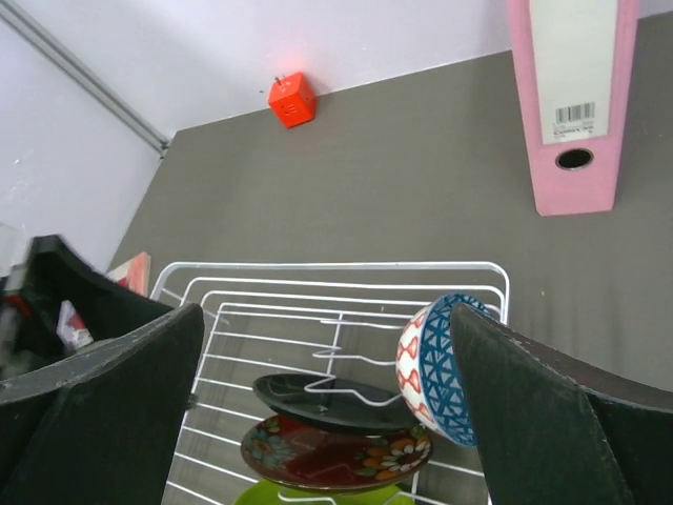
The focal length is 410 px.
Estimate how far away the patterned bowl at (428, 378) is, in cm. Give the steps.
Real span ~ 10.1 cm
Edge pixels: (433, 429), (447, 294)
Span in pixels = sqrt((447 - 433)**2 + (429 - 294)**2) = 136 px
Distance from the camera = focal length * real span / span in pixels = 410 * 10.1 / 136 = 30.4 cm
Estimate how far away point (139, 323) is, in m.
0.335
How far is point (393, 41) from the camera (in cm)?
61.7
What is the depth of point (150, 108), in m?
0.891
